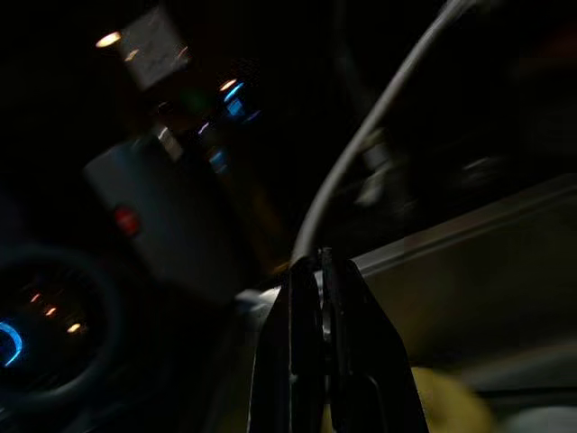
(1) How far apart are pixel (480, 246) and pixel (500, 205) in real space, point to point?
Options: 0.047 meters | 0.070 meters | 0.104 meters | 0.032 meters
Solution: 0.047 meters
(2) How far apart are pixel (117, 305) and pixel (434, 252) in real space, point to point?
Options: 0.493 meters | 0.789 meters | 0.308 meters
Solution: 0.308 meters
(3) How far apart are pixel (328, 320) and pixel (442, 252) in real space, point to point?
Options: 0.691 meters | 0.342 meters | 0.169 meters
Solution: 0.342 meters
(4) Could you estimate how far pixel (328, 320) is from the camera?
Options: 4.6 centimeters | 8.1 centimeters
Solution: 8.1 centimeters
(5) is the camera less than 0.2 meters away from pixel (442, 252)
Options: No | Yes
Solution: No
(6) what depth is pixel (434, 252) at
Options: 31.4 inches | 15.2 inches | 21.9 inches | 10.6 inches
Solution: 15.2 inches
